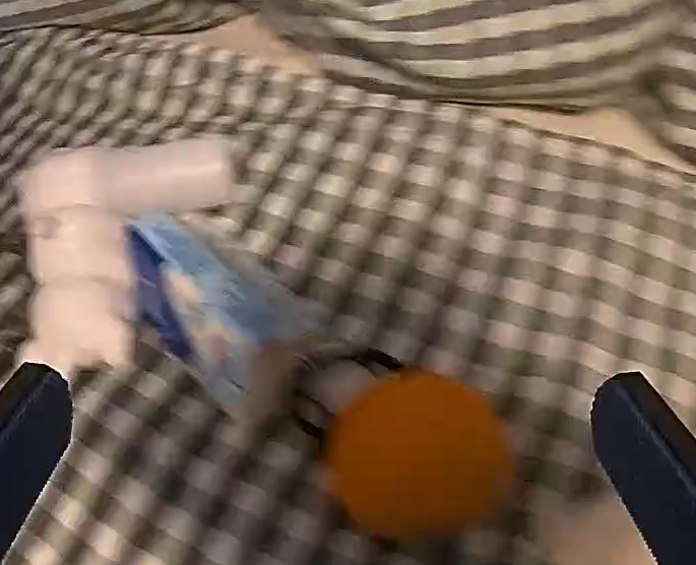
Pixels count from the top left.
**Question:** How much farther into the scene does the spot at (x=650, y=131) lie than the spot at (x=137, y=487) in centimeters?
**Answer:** 9.2 cm farther.

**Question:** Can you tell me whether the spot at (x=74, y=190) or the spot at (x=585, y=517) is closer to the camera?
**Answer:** It's the spot at (x=585, y=517).

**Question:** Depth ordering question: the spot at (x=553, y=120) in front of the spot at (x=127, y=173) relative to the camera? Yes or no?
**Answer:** No.

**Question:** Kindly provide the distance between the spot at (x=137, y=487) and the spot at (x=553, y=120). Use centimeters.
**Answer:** 26.2 cm

